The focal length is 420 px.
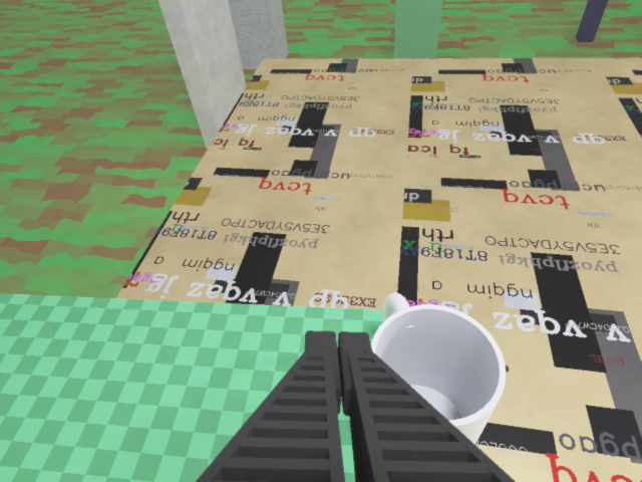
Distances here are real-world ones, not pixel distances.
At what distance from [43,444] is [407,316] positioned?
11.66 inches

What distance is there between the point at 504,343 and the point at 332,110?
423 mm

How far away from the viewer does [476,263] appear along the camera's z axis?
16.39 inches

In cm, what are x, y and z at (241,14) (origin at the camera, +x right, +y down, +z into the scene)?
(-43.9, -124.4, 233.2)

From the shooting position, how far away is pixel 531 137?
554 mm

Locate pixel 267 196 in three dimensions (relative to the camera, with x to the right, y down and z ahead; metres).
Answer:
(-0.065, -0.054, 0.513)

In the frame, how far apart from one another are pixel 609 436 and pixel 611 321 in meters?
0.10

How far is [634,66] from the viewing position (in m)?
0.66

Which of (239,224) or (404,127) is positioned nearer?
(239,224)

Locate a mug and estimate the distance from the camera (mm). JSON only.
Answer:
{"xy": [443, 360], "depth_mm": 293}

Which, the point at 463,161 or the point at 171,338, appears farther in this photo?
the point at 463,161

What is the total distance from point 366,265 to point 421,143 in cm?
22.5

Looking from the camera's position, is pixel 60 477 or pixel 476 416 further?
pixel 60 477

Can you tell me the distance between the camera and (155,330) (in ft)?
1.28

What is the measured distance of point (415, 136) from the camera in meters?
0.58

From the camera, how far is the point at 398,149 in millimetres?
559

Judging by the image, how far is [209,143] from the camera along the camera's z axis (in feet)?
6.48

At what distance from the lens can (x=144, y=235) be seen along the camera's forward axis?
1.62 metres
